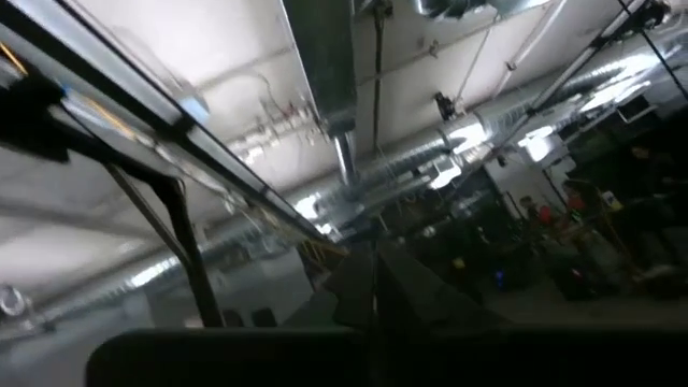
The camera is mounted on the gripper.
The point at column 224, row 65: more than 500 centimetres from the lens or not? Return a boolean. false
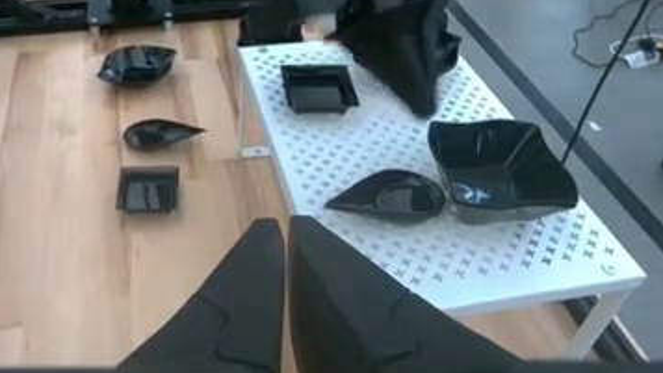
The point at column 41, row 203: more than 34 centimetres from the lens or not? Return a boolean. true
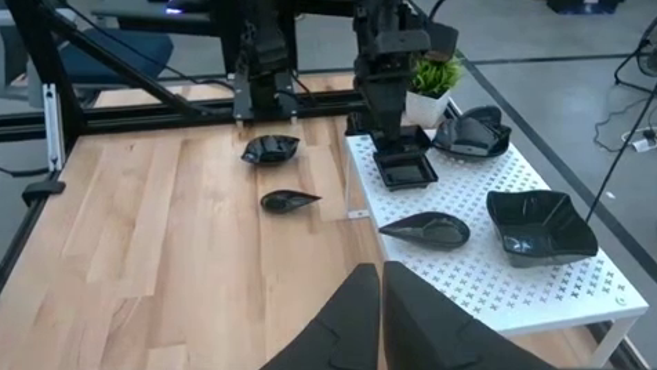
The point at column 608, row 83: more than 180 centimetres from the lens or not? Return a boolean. true
